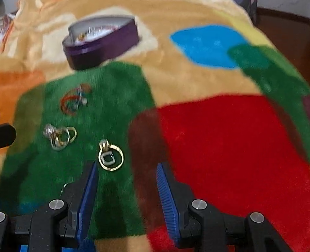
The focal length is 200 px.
Guess how far the purple heart-shaped box near 98,45 is from the lens. Use centimetres. Number only.
Answer: 20.5
Does the gap between the lens and the point at 127,10 exceed 20 centimetres?
Answer: Yes
What is the depth value of the point at 103,48 (centimetres)? Number only.
Answer: 21.0
Between the point at 109,143 and the point at 58,93, what's closest to the camera?
Answer: point at 109,143
